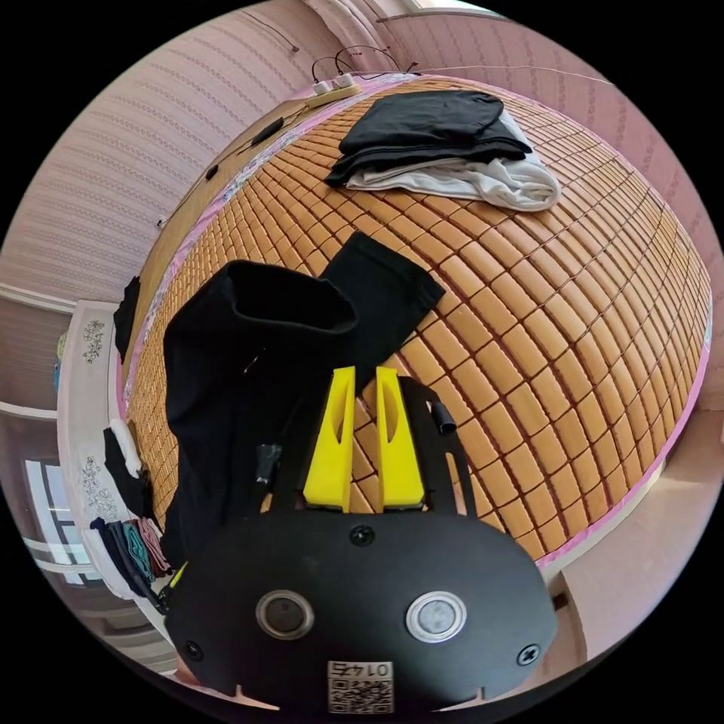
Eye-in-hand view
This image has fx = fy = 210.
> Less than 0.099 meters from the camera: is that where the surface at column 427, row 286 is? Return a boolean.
false
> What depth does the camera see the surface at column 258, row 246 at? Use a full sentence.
From the lens, the surface at column 258, row 246 is about 0.267 meters away.
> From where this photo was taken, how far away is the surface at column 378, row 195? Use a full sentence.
The z-distance from the camera to the surface at column 378, row 195 is 0.191 meters.
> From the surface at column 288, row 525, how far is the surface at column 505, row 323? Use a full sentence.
A straight line from the surface at column 288, row 525 to the surface at column 505, row 323 would be 0.172 meters long.
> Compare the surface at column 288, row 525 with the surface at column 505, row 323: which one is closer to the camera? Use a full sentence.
The surface at column 288, row 525 and the surface at column 505, row 323 differ in depth, and the closer of them is the surface at column 288, row 525.
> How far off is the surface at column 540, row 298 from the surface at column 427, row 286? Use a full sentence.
The surface at column 427, row 286 and the surface at column 540, row 298 sit about 0.093 meters from each other.
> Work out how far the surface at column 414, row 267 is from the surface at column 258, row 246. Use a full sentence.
The straight-line distance between the surface at column 414, row 267 and the surface at column 258, row 246 is 0.249 meters.
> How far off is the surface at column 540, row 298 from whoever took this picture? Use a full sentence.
The distance between the lens and the surface at column 540, row 298 is 0.124 meters.
